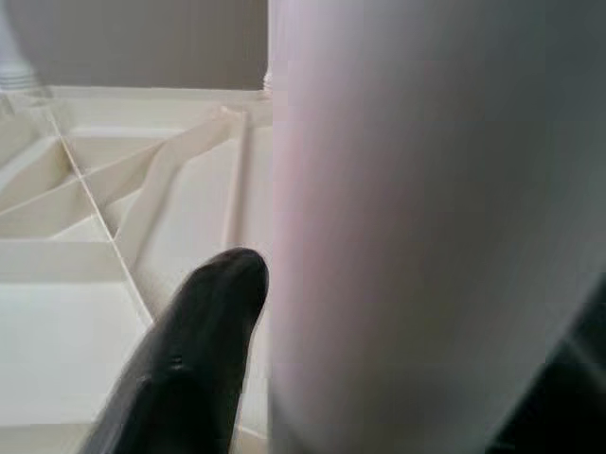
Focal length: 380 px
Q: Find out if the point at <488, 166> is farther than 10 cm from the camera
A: Nope.
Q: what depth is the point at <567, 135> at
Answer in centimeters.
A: Approx. 5.8 cm.
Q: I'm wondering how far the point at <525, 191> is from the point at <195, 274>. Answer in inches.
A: Approx. 2.7 in.
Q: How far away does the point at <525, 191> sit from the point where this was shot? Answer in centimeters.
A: Approx. 6.2 cm.
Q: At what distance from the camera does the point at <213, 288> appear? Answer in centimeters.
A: Approx. 7.2 cm.
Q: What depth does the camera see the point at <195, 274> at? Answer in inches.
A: Approx. 3.5 in.
